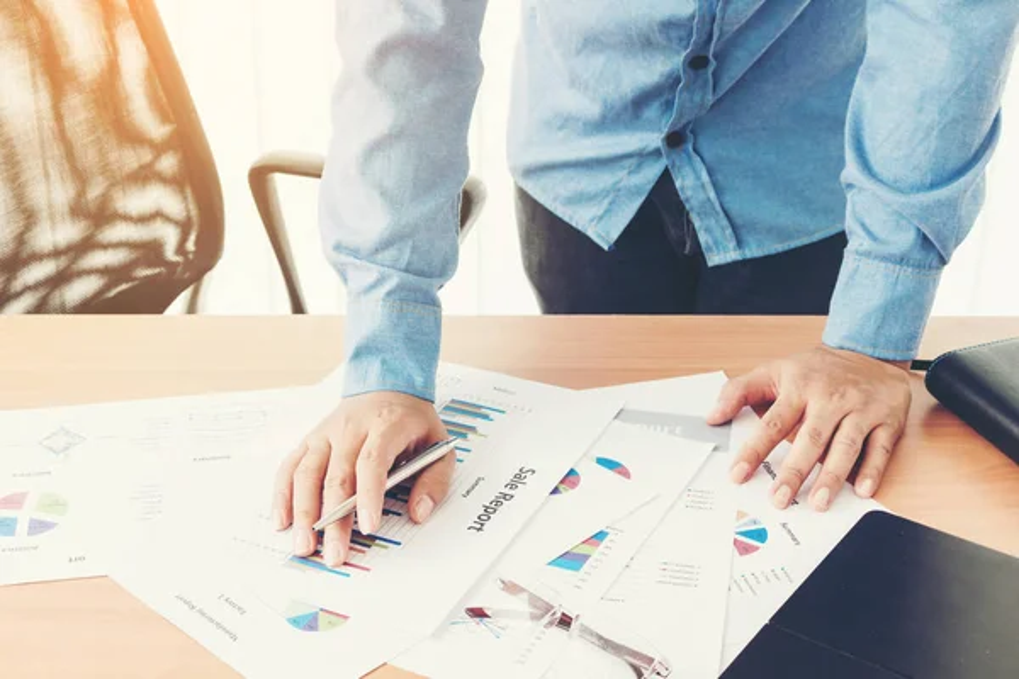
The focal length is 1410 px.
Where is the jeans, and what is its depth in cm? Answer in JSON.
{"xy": [666, 267], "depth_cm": 150.5}
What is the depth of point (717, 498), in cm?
104.2
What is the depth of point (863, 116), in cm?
123.4
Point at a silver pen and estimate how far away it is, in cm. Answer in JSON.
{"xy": [393, 479], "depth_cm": 103.0}
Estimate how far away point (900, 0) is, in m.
1.193
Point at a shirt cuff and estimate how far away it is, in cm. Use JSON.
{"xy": [880, 308], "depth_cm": 119.7}
